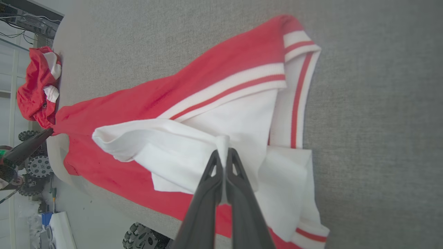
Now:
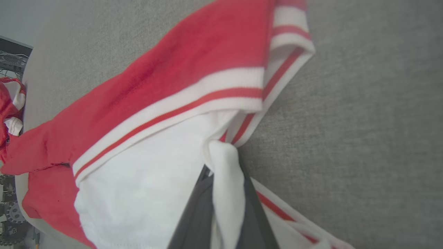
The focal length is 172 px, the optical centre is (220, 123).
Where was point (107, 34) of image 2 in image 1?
[153, 33]
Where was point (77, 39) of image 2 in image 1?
[121, 28]
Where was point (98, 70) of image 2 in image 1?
[144, 62]
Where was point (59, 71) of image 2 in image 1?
[101, 53]
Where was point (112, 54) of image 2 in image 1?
[159, 53]
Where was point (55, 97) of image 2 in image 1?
[98, 76]
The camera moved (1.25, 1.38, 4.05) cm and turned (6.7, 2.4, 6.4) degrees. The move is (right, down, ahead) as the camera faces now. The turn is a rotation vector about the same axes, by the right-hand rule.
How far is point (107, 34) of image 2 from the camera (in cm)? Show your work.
Same point in image 1: (153, 33)
Lens distortion: small
Without the rotation = (153, 33) rotated by (-6.7, -2.4, -6.4) degrees = (140, 64)
Shift in x = 140 - 107 = 33 px
Pixels from centre = 140 - 220 = -80 px
Depth = (focal length * move right - pixels from centre * move ahead) / shift = (172 * 1.25 - (-80) * 4.05) / 33 = (215 - (-324)) / 33 = 539 / 33 = 16.3 cm
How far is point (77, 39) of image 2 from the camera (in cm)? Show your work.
Same point in image 1: (121, 28)
Lens distortion: too large to triangulate
Depth by eye: about 19.8 cm
